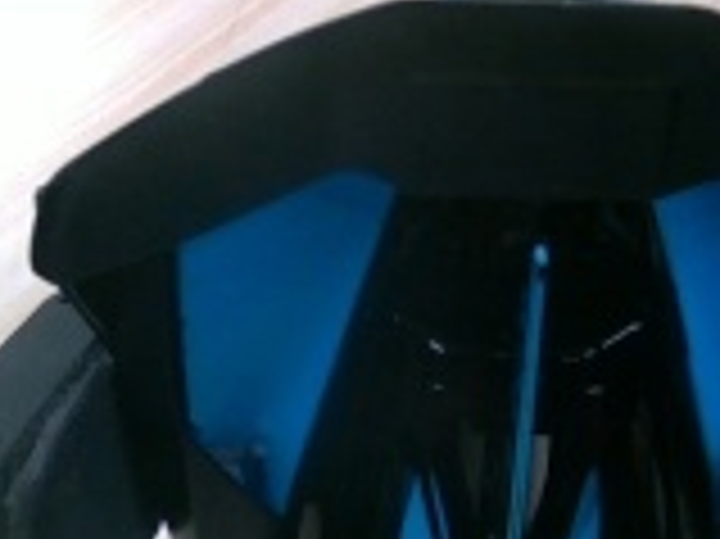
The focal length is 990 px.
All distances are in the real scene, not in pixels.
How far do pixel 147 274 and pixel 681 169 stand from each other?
0.041m

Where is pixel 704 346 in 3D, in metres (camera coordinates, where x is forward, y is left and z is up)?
(0.076, -0.027, -0.006)

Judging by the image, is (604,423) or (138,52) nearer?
(604,423)

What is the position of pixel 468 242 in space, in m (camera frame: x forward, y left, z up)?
(0.078, -0.009, 0.002)

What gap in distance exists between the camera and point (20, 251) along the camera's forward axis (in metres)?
0.265

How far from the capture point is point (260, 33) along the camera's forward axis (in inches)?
12.30

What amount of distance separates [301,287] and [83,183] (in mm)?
18

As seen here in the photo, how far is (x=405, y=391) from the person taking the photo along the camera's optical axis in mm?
82

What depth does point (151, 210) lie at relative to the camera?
72 millimetres

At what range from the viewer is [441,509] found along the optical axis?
3.28 inches

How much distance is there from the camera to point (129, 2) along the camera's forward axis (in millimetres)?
319

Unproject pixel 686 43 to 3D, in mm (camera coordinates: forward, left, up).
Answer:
(62, -21, 14)

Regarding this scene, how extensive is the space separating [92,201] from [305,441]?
0.084 ft

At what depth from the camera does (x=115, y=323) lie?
80 mm

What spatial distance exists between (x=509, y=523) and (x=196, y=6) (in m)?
0.266

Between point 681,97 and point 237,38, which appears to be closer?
point 681,97

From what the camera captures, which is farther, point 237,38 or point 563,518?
point 237,38

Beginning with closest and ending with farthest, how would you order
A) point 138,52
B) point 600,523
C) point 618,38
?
point 618,38 → point 600,523 → point 138,52

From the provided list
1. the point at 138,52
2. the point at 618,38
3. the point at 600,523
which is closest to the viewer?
the point at 618,38

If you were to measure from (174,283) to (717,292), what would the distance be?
0.042m

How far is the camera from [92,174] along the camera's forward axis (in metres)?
0.072

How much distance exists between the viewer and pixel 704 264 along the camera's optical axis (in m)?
0.074

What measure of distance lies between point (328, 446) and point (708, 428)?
0.031 meters
